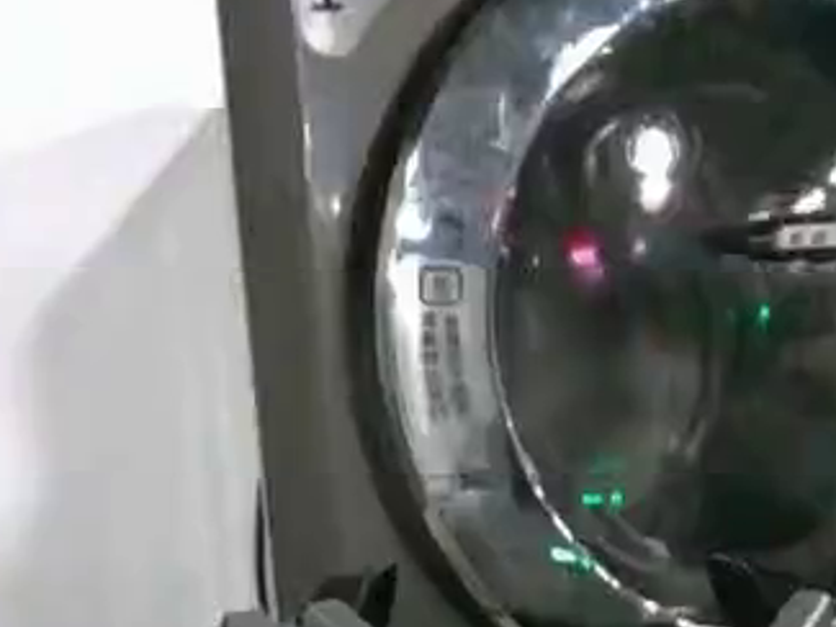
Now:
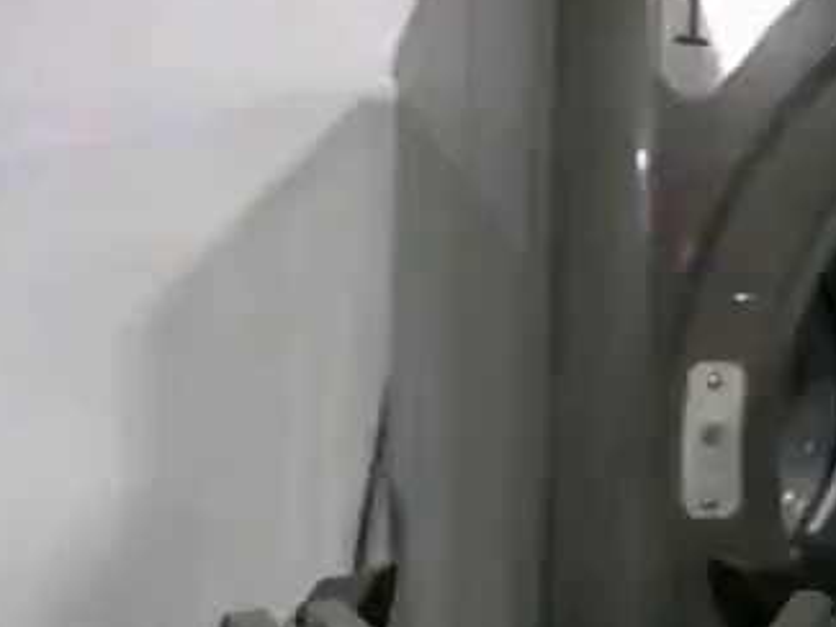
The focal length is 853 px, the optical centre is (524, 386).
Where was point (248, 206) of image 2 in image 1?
[119, 217]
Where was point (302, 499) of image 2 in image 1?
[206, 485]
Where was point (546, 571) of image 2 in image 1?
[270, 477]
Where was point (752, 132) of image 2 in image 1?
[396, 78]
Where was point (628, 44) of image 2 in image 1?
[274, 17]
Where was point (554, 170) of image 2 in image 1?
[231, 134]
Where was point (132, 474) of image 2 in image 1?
[39, 480]
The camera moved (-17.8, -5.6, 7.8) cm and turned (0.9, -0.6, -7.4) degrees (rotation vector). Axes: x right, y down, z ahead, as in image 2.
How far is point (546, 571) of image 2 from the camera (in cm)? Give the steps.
In image 1: (270, 477)
Lens distortion: small
Without the rotation = (270, 477) rotated by (-0.9, 0.6, 7.4) degrees = (269, 457)
Shift in x = 269 - 546 = -277 px
Pixels from centre = 269 - 524 = -255 px
Depth = (focal length * move right - pixels from centre * move ahead) / shift = (853 * (-17.8) - (-255) * 7.8) / (-277) = (-15183.4 - (-1989)) / (-277) = -13194.4 / (-277) = 47.6 cm
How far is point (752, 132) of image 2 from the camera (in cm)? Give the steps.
In image 1: (396, 78)
Lens distortion: small
Without the rotation = (396, 78) rotated by (-0.9, 0.6, 7.4) degrees = (445, 80)
Shift in x = 445 - 752 = -307 px
Pixels from centre = 445 - 524 = -79 px
Depth = (focal length * move right - pixels from centre * move ahead) / shift = (853 * (-17.8) - (-79) * 7.8) / (-307) = (-15183.4 - (-616.2)) / (-307) = -14567.2 / (-307) = 47.5 cm
